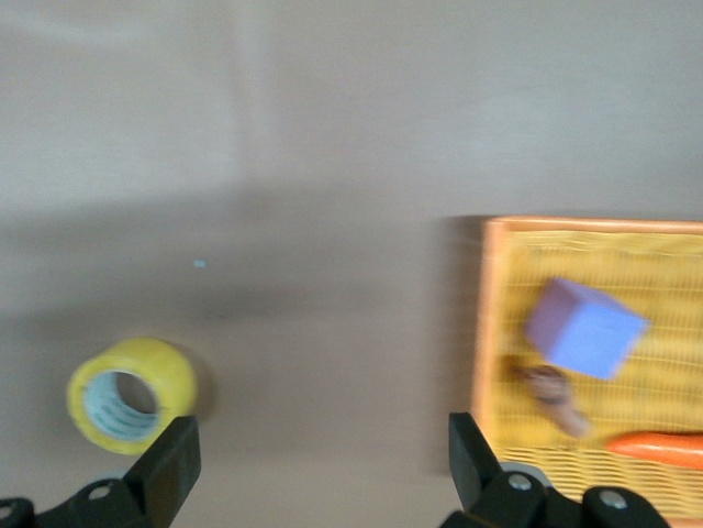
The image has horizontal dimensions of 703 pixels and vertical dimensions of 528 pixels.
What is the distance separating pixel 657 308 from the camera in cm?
40.8

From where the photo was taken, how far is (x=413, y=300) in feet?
1.40

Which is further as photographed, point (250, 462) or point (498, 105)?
point (250, 462)

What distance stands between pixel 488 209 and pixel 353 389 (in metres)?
0.23

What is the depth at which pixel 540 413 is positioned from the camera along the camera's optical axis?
43.3 cm

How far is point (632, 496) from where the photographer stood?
9.5 cm

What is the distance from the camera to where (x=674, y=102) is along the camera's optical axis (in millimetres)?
375

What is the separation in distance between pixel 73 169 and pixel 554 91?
0.47m

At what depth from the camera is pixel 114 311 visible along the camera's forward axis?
17.98 inches

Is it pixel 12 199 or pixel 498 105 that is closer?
pixel 498 105

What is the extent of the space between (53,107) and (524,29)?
0.46 m

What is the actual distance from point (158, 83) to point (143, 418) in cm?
35.2

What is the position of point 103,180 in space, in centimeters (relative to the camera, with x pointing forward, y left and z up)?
(42.9, 25.4, 8.6)

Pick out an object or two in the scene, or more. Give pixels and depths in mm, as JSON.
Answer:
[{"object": "purple cube", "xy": [582, 328], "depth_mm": 351}, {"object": "carrot", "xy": [659, 446], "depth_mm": 420}]

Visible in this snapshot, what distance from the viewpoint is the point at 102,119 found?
41.7 centimetres

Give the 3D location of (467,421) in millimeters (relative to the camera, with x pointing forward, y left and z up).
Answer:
(139, -37, -51)

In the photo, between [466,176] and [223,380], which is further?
[223,380]

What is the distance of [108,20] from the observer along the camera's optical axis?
39.8cm
